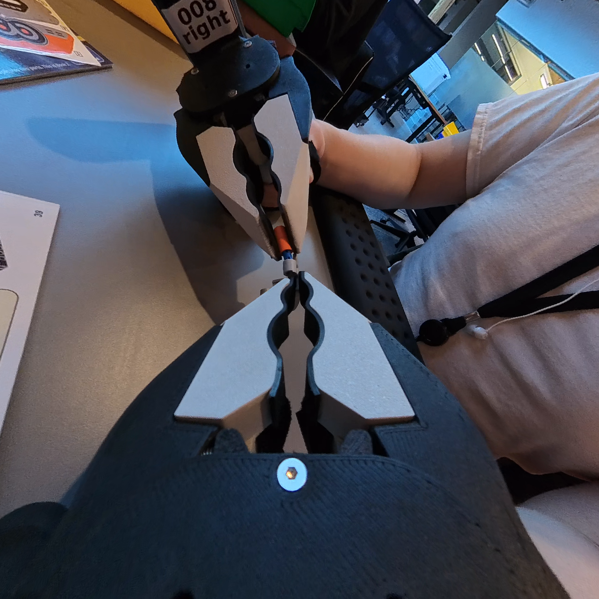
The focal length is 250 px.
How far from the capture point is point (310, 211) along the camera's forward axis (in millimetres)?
319

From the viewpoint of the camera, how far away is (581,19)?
12.323 ft

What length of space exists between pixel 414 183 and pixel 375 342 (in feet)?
1.227

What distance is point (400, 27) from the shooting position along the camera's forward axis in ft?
3.252

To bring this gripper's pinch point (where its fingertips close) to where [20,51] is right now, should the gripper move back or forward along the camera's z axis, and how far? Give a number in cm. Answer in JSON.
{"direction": "forward", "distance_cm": 1.9}

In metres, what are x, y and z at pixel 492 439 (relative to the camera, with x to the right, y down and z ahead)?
(0.206, 0.149, 0.269)

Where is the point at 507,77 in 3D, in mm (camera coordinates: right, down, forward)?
(3779, -4034, 4560)

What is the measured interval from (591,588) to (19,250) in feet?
1.220

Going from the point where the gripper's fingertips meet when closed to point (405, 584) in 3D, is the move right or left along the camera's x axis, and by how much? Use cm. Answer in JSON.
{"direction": "right", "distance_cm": 1.6}

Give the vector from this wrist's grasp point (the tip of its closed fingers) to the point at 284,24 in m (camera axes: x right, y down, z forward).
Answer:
(-0.029, -0.553, 0.365)

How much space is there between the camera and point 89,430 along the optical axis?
112mm

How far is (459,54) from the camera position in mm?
4768

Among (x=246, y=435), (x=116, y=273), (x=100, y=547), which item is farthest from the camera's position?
(x=116, y=273)

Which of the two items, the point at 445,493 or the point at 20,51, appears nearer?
the point at 445,493

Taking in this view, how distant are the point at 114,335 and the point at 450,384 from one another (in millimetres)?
319

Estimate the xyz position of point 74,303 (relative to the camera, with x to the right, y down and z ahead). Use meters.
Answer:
(-0.116, 0.002, 0.130)

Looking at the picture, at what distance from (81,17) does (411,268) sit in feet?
1.417

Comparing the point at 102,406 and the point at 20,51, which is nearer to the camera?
the point at 102,406

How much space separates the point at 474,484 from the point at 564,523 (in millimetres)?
263

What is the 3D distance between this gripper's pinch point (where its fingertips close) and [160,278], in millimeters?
90

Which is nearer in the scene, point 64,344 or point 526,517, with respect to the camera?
point 64,344

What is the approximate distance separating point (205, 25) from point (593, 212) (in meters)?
0.349

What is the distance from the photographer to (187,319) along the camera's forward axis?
0.530 feet

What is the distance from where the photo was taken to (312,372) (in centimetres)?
7.6

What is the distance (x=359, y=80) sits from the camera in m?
0.964

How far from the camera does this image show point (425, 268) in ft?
1.096

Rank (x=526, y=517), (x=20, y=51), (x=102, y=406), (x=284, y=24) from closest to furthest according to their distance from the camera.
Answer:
(x=102, y=406) < (x=20, y=51) < (x=526, y=517) < (x=284, y=24)
